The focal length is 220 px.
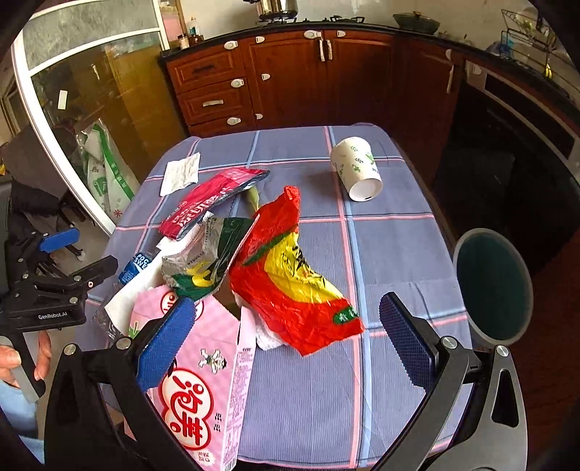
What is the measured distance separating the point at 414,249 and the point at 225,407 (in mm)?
279

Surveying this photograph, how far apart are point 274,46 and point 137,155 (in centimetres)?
83.7

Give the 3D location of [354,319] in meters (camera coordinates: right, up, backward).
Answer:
(0.054, -0.070, -0.165)

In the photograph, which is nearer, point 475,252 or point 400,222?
point 400,222

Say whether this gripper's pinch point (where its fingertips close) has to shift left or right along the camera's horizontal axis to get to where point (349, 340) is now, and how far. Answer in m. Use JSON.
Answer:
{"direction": "right", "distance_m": 0.064}

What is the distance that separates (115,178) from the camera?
29.87 inches

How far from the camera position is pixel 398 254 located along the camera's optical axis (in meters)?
0.262

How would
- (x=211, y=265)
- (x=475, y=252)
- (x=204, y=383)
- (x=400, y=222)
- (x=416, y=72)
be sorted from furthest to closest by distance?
(x=416, y=72)
(x=475, y=252)
(x=400, y=222)
(x=211, y=265)
(x=204, y=383)

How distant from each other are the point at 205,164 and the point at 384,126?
3.683ft

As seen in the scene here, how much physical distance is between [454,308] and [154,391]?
13.02 inches

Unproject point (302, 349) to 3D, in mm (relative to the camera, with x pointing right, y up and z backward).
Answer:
(14, -108, -189)

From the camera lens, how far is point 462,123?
526 mm

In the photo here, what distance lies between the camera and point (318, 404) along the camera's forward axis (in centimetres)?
16.9

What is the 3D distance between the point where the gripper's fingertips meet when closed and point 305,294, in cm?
3.9

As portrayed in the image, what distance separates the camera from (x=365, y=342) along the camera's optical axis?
20.3 centimetres

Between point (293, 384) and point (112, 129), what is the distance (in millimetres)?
1114

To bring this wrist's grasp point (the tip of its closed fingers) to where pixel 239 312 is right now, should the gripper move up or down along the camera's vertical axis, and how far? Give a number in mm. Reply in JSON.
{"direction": "down", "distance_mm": 32}

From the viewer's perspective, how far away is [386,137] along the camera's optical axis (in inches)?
17.47

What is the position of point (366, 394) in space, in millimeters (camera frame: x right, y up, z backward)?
(78, -159, -168)

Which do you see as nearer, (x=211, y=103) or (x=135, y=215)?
(x=135, y=215)

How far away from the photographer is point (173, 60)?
0.793m

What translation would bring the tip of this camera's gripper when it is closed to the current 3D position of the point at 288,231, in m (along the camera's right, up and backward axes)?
(0.000, 0.038, -0.033)

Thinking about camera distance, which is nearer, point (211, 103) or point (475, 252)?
point (475, 252)

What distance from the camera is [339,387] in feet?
0.583

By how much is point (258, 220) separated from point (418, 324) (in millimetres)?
156

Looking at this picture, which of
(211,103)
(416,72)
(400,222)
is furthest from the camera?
(211,103)

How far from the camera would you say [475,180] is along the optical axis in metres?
0.533
